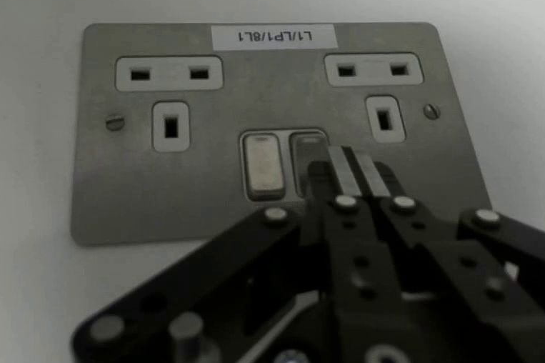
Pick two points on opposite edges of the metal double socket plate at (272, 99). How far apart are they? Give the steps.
Actual size ≈ 14.7 cm
Edges: (75, 135), (468, 133)
Apparent size = √((468 - 75)² + (135 - 133)²) = 393 px
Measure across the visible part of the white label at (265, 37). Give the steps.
Actual size ≈ 5.1 cm
Edges: (212, 38), (336, 36)
Apparent size = √((336 - 212)² + (38 - 36)²) = 124 px
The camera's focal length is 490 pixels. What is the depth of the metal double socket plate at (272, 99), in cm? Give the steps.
Depth = focal length · actual size / apparent size = 490 · 14.7 / 393 = 18.3 cm
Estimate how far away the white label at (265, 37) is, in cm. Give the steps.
Depth = focal length · actual size / apparent size = 490 · 5.1 / 124 = 20.2 cm
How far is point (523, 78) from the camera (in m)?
0.205
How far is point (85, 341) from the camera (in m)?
0.082
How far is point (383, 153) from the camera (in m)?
0.182
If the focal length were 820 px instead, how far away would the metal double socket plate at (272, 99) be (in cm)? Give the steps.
Depth = focal length · actual size / apparent size = 820 · 14.7 / 393 = 30.7 cm
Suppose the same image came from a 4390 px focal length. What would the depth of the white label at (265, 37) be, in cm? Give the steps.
Depth = focal length · actual size / apparent size = 4390 · 5.1 / 124 = 180.6 cm
